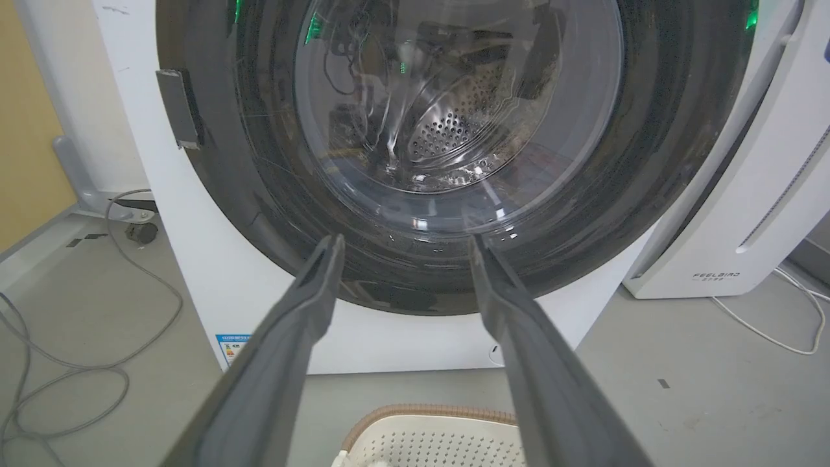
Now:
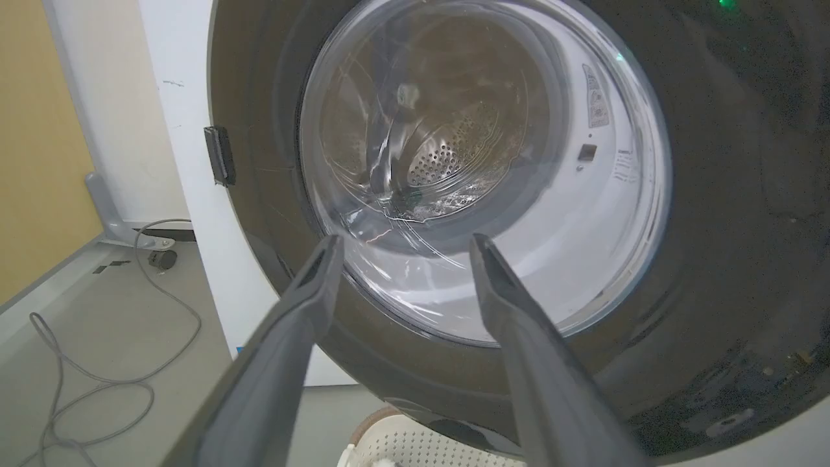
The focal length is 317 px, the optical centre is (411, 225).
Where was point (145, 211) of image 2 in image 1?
[122, 180]
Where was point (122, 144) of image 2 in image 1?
[93, 105]
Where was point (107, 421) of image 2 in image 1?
[77, 410]
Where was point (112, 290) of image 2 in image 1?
[86, 265]
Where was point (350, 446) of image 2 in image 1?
[342, 453]
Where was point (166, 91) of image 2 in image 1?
[108, 21]
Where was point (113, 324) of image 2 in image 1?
[86, 303]
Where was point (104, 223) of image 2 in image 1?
[77, 192]
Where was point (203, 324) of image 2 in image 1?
[184, 304]
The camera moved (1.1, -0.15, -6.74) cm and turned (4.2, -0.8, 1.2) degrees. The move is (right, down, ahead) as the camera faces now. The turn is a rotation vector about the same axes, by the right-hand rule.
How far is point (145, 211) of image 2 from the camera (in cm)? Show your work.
Match in image 1: (122, 180)
Lens distortion: too large to triangulate
Estimated depth ≈ 94.3 cm
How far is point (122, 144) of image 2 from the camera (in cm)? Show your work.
Match in image 1: (93, 105)
Lens distortion: too large to triangulate
Estimated depth ≈ 84.0 cm
